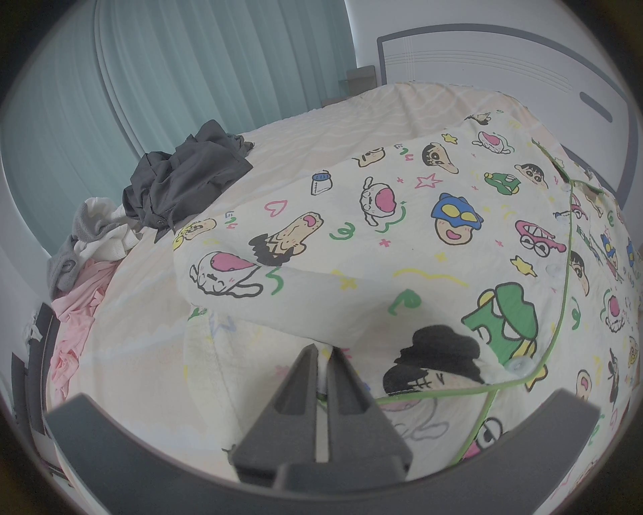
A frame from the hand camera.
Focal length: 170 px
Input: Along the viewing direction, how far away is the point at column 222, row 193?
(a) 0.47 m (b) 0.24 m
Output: (b) 0.24 m
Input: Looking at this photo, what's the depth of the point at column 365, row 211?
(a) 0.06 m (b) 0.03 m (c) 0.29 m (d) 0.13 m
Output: (d) 0.13 m
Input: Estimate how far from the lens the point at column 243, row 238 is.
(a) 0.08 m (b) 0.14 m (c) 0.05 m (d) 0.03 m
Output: (b) 0.14 m
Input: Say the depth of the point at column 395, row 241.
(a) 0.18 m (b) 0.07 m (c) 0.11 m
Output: (c) 0.11 m
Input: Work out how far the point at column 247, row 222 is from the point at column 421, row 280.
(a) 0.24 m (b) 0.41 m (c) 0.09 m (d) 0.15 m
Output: (d) 0.15 m
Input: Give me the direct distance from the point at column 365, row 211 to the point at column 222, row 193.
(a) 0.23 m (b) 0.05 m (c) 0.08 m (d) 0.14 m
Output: (a) 0.23 m
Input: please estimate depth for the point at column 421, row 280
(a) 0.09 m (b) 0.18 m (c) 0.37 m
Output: (a) 0.09 m
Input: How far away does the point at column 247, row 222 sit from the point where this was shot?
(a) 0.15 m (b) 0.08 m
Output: (a) 0.15 m
